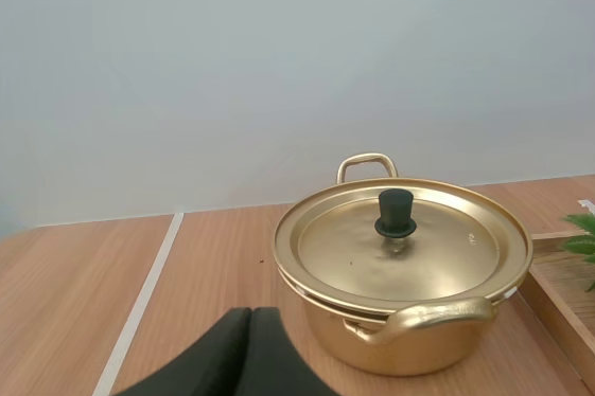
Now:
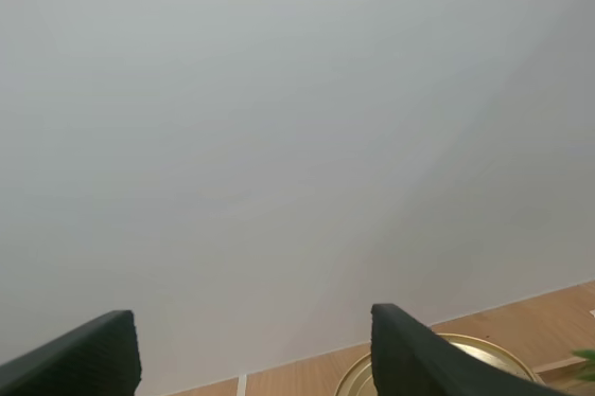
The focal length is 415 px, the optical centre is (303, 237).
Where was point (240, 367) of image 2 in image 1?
[177, 206]
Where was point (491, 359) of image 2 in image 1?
[472, 208]
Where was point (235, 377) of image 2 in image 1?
[171, 214]
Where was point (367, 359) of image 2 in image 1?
[325, 193]
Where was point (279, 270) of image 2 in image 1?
[239, 87]
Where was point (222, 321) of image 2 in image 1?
[162, 141]
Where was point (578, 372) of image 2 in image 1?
[555, 247]
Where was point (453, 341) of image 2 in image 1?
[430, 187]
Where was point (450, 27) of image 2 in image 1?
out of view
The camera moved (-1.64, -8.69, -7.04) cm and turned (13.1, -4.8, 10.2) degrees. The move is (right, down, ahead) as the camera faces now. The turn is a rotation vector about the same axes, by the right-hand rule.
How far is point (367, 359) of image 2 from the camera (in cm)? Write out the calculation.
Same point in image 1: (325, 193)
Lens distortion: small
Corrected for the turn = (325, 193) rotated by (-13.1, 4.8, -10.2) degrees = (360, 282)
Shift in y = 282 - 359 = -77 px
Pixels from centre = 282 - 237 = 45 px
Depth = (focal length * move down - pixels from centre * move ahead) / shift = (415 * (-8.69) - 45 * (-7.04)) / (-77) = (-3606.35 - (-316.8)) / (-77) = -3289.55 / (-77) = 42.7 cm
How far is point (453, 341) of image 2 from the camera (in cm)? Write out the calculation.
Same point in image 1: (430, 187)
Lens distortion: small
Corrected for the turn = (430, 187) rotated by (-13.1, 4.8, -10.2) degrees = (465, 256)
Shift in y = 256 - 341 = -85 px
Pixels from centre = 256 - 237 = 19 px
Depth = (focal length * move down - pixels from centre * move ahead) / shift = (415 * (-8.69) - 19 * (-7.04)) / (-85) = (-3606.35 - (-133.76)) / (-85) = -3472.59 / (-85) = 40.9 cm
